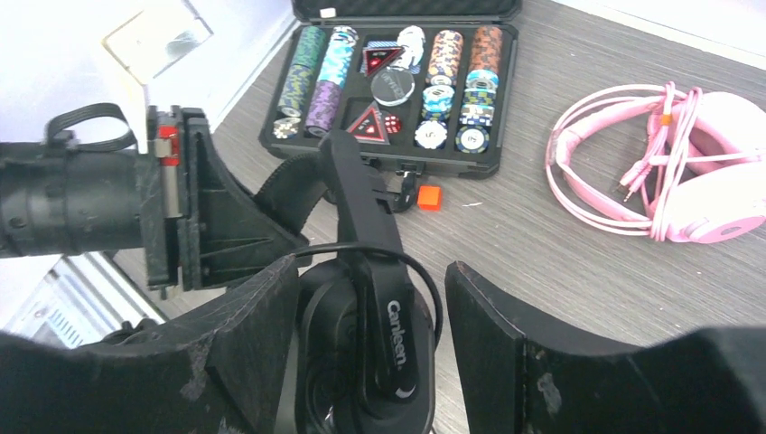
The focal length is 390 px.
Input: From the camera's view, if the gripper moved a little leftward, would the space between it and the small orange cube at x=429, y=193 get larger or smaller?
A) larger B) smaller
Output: A
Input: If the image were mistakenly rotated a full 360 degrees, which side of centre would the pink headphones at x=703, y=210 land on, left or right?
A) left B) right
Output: B
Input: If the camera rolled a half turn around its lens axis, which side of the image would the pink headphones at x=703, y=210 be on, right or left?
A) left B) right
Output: A
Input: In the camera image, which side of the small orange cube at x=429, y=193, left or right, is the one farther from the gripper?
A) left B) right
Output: B
